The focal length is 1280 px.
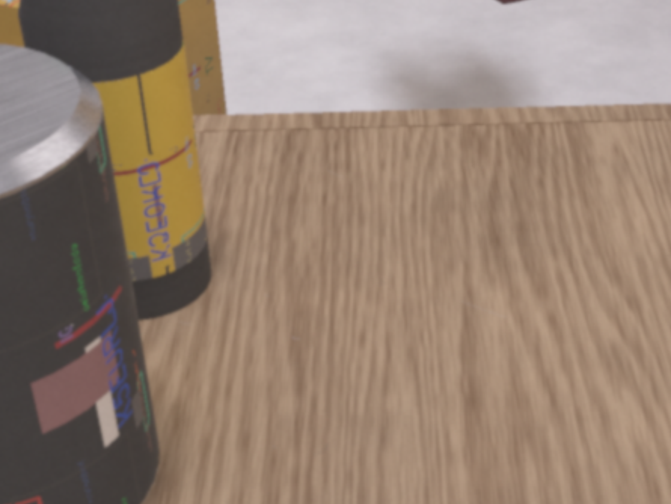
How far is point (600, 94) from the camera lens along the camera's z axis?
94.4 cm

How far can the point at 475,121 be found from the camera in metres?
0.488

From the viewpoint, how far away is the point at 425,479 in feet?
1.086

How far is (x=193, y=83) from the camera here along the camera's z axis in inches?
28.14

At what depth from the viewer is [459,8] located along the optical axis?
1.085 meters

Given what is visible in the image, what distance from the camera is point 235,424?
0.352 meters
